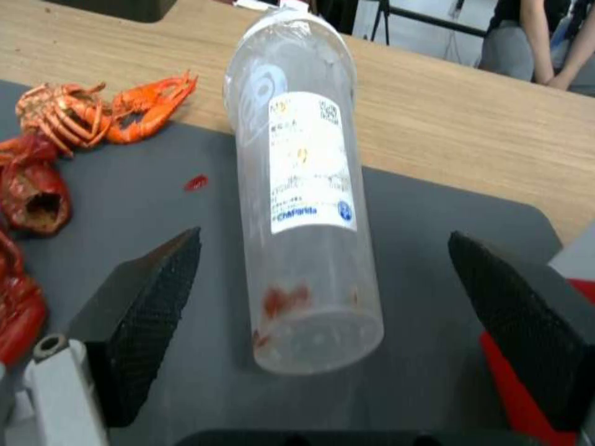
estimated 3D distance, pixel (527, 121) to pixel (238, 329) (cm) = 40
measured depth of pixel (574, 383) (cm) = 7
range to pixel (238, 329) (cm) = 16
Distance (pixel (574, 383), pixel (283, 101)) (cm) = 13
Euclidean distance pixel (515, 338) to pixel (263, 399) (cm) = 10
